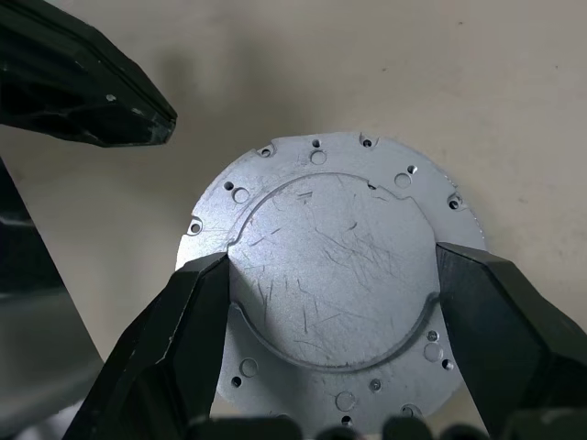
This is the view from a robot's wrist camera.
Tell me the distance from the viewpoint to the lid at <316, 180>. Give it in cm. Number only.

10.4

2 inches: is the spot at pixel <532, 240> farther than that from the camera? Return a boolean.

True

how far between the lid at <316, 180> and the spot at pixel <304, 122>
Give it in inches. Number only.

2.1

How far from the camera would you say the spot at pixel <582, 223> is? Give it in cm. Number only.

13.0

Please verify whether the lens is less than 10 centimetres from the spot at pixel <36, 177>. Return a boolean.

False

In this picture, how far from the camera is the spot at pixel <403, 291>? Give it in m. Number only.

0.094

